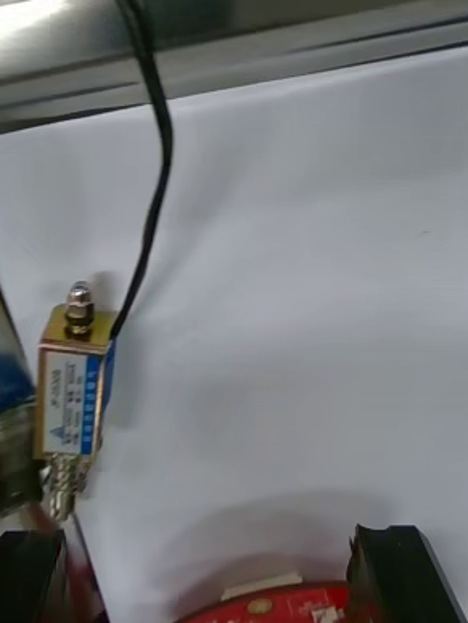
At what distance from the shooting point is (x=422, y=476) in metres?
0.166

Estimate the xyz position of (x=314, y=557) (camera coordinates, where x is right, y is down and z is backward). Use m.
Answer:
(0.021, 0.065, -0.174)

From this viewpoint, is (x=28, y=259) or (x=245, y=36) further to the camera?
(x=28, y=259)

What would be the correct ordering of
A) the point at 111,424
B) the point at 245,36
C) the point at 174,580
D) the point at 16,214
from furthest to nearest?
the point at 174,580, the point at 111,424, the point at 16,214, the point at 245,36

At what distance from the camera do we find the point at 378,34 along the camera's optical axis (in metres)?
0.112

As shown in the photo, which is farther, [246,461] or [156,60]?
[246,461]

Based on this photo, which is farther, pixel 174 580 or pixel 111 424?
pixel 174 580

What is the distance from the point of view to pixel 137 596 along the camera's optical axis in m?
0.173

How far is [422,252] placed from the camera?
0.139 m

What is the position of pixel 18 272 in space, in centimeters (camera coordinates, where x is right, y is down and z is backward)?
(-4.5, -0.8, -13.0)

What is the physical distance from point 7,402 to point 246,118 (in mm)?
79

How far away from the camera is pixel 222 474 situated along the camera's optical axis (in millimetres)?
159

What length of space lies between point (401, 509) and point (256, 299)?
0.073m

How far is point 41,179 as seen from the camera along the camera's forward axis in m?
0.122

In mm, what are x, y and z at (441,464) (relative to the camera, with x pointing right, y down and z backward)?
(52, 38, -165)

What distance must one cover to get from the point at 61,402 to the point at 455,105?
0.101 metres

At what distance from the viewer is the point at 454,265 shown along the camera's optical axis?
14.2cm

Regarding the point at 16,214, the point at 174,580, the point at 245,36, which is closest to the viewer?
the point at 245,36

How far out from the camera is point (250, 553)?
0.171 m

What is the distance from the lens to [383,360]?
0.492ft

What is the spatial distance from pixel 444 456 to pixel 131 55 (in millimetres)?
125

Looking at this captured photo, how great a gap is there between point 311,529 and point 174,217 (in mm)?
91

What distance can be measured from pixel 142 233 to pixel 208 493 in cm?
7.0
